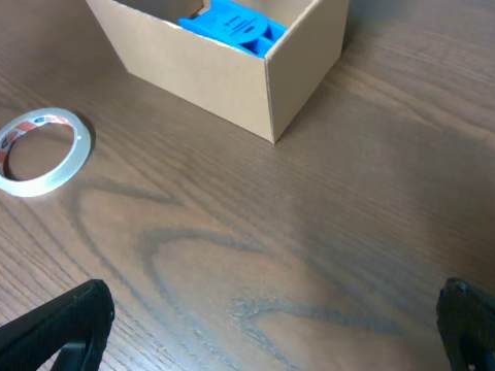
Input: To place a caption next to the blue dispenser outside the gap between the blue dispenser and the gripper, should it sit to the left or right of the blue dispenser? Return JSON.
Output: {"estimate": "left"}
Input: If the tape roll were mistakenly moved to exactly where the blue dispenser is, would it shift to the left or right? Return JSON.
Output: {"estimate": "right"}
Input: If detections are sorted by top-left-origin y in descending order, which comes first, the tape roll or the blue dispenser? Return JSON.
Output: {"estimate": "the tape roll"}
